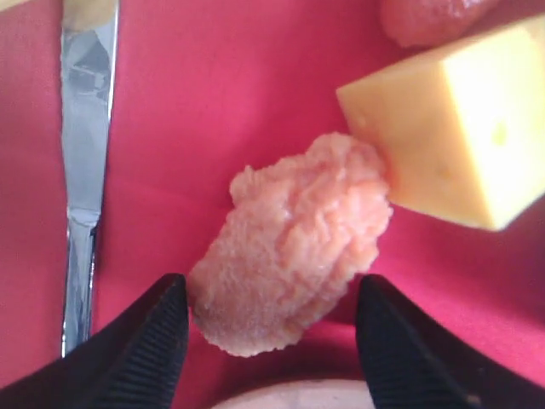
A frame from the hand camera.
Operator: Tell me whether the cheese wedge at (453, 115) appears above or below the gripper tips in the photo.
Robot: above
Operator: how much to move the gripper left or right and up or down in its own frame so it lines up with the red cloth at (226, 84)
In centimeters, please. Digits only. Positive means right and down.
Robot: [-1.4, -5.9]
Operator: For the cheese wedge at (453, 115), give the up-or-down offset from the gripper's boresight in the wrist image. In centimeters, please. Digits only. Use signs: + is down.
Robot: -6.0
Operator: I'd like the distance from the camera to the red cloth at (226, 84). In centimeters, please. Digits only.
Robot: 12.0
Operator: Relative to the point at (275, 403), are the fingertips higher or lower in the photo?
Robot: higher
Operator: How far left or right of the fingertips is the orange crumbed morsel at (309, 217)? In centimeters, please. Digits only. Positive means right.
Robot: +0.7
